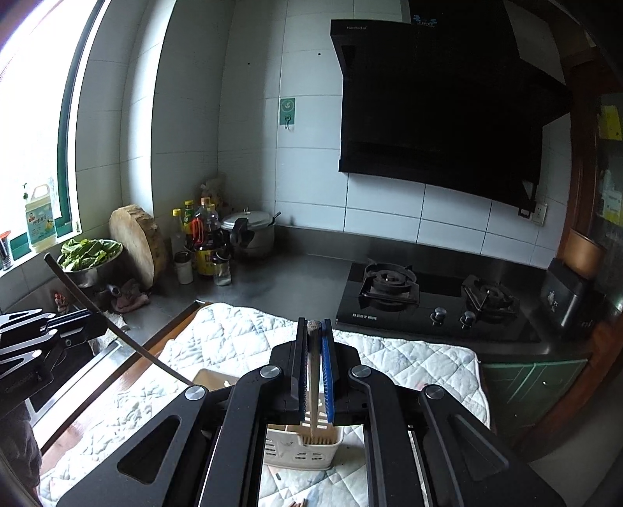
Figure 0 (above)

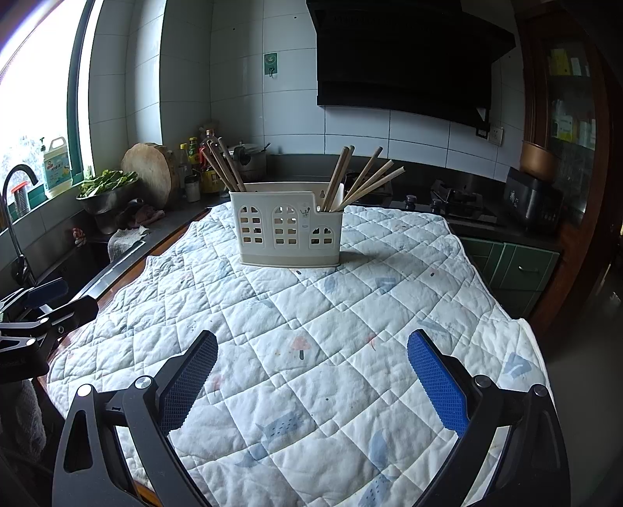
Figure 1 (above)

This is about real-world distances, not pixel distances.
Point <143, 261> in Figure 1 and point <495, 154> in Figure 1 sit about 161.8 centimetres from each other.
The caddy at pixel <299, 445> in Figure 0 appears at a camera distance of 21.9 centimetres.
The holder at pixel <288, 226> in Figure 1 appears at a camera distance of 39.9 centimetres.
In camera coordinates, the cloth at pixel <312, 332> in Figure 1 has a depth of 31.1 centimetres.
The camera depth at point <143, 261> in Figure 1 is 48.5 centimetres.
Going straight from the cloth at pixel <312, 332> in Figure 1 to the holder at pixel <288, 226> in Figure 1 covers 18.1 centimetres.
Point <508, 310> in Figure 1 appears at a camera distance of 83.1 centimetres.
